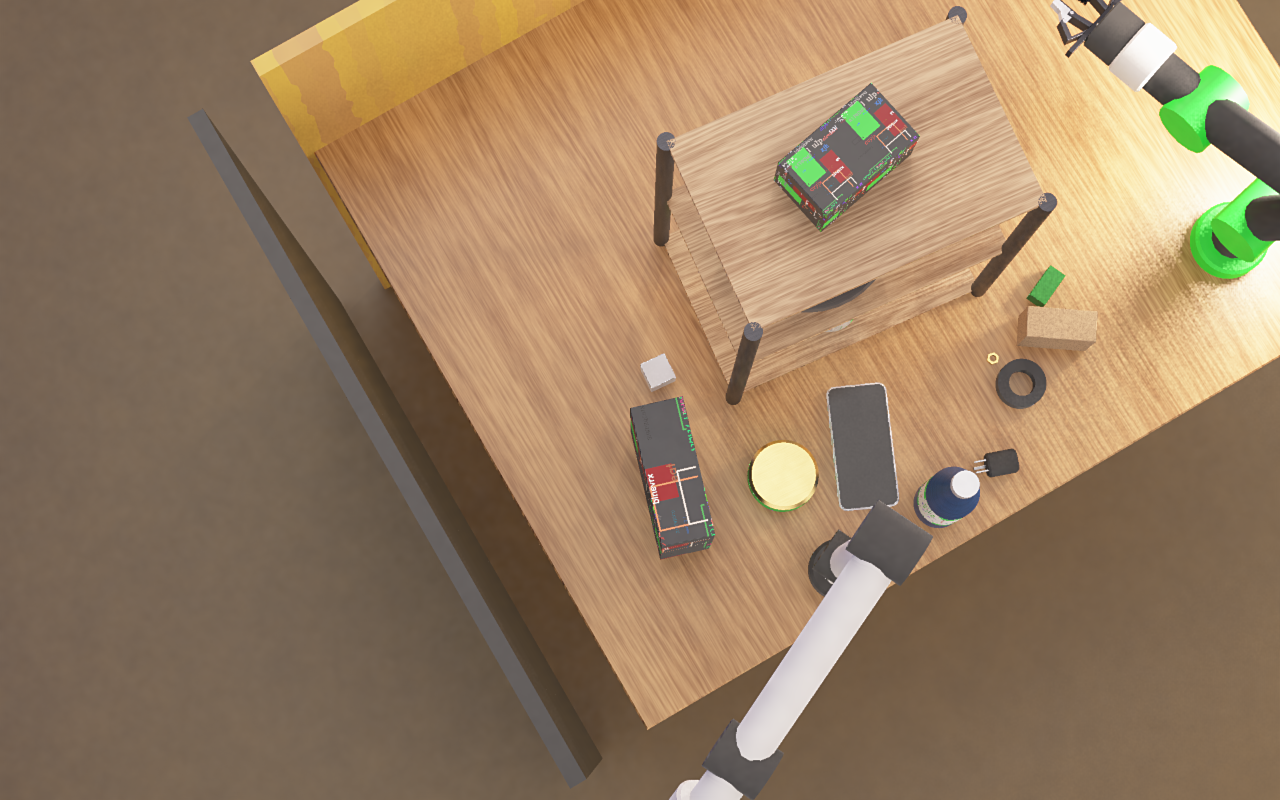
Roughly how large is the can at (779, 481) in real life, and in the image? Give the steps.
True size ≈ 8.6 cm
Opposite edges: (767, 507), (798, 444)
Apparent size = √((798 - 767)² + (507 - 444)²) = 70 px
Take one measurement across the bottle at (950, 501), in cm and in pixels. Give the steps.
True size ≈ 5.9 cm
Opposite edges: (933, 475), (961, 518)
Apparent size = √((961 - 933)² + (518 - 475)²) = 51 px
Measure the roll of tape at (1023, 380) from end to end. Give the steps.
True size ≈ 6.0 cm
Opposite edges: (1003, 401), (1038, 366)
Apparent size = √((1038 - 1003)² + (401 - 366)²) = 49 px
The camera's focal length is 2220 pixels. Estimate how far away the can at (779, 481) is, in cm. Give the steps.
Depth = focal length · true size / apparent size = 2220 · 8.6 / 70 = 272.7 cm
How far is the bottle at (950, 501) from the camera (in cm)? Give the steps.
Depth = focal length · true size / apparent size = 2220 · 5.9 / 51 = 256.8 cm
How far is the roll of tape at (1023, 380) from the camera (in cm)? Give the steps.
Depth = focal length · true size / apparent size = 2220 · 6.0 / 49 = 271.8 cm
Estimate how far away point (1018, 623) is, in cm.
354.4
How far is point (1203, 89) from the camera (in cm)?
253.0
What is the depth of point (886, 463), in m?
2.696
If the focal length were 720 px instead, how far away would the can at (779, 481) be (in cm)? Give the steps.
Depth = focal length · true size / apparent size = 720 · 8.6 / 70 = 88.5 cm
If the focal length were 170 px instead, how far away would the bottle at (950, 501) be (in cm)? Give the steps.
Depth = focal length · true size / apparent size = 170 · 5.9 / 51 = 19.7 cm
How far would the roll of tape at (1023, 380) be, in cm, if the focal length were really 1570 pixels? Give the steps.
Depth = focal length · true size / apparent size = 1570 · 6.0 / 49 = 192.2 cm
